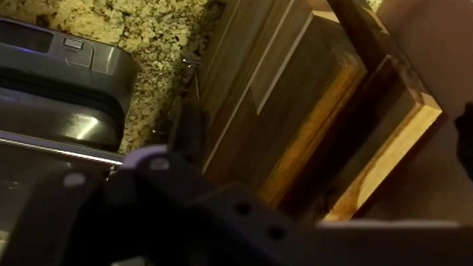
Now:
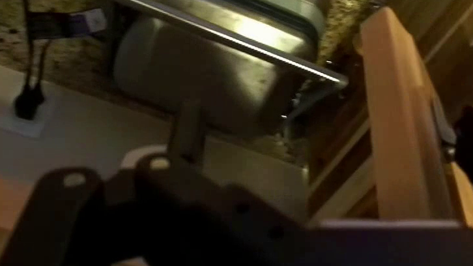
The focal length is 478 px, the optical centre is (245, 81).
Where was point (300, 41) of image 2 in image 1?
[95, 120]
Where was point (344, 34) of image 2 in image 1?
[164, 99]
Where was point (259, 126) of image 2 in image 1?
hidden
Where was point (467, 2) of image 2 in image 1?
[254, 61]
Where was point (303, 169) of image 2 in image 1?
hidden
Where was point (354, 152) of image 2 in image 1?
hidden
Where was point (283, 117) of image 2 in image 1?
hidden
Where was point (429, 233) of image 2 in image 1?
on the gripper
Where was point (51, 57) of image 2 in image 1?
out of view
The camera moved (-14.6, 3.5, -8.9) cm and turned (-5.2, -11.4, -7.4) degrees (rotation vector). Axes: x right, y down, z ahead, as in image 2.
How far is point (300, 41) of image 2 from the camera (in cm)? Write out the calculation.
In image 1: (95, 120)
Lens distortion: small
Without the rotation = (95, 120) rotated by (5.2, 11.4, 7.4) degrees = (194, 63)
Disparity in x = 194 - 300 = -106 px
Pixels from centre = 194 - 245 = -51 px
Depth = (focal length * move right - pixels from centre * move ahead) / disparity = (478 * (-14.6) - (-51) * (-8.9)) / (-106) = (-6978.8 - 453.9) / (-106) = -7432.7 / (-106) = 70.1 cm
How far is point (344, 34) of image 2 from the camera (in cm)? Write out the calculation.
In image 1: (164, 99)
Lens distortion: small
Without the rotation = (164, 99) rotated by (5.2, 11.4, 7.4) degrees = (261, 51)
Disparity in x = 261 - 344 = -83 px
Pixels from centre = 261 - 245 = 16 px
Depth = (focal length * move right - pixels from centre * move ahead) / disparity = (478 * (-14.6) - 16 * (-8.9)) / (-83) = (-6978.8 - (-142.4)) / (-83) = -6836.4 / (-83) = 82.4 cm
